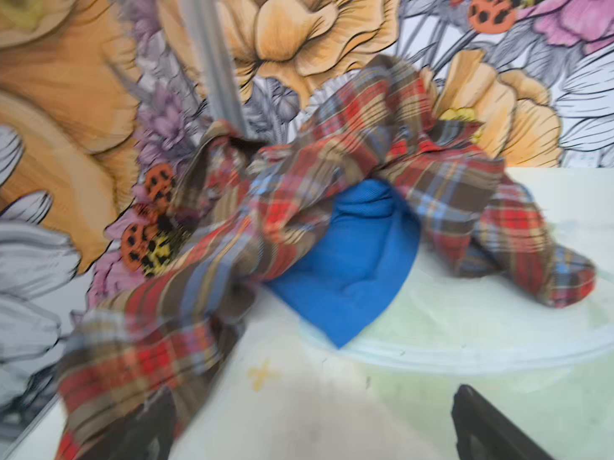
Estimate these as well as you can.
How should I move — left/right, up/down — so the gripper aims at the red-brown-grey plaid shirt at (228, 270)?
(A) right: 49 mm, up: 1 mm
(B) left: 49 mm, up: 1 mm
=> B
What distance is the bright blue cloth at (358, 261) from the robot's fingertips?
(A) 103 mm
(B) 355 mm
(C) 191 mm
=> C
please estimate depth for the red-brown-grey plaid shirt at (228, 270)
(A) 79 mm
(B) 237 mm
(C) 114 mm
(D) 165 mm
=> D
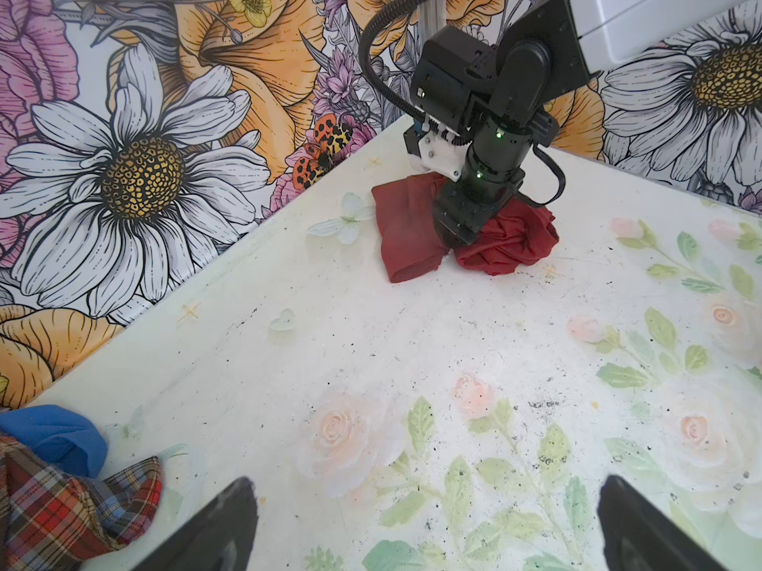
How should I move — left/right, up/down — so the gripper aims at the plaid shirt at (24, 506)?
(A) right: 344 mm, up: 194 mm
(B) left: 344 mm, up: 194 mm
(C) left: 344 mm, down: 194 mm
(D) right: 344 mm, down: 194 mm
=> C
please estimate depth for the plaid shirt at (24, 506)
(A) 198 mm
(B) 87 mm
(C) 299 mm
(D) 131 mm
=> C
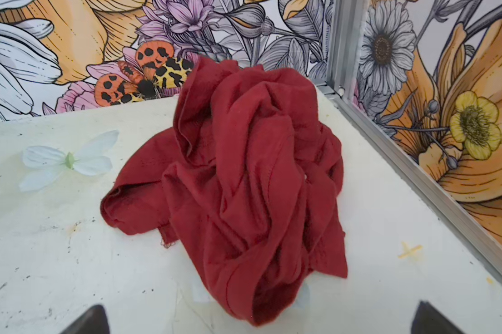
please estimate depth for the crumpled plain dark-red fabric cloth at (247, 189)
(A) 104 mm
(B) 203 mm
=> B
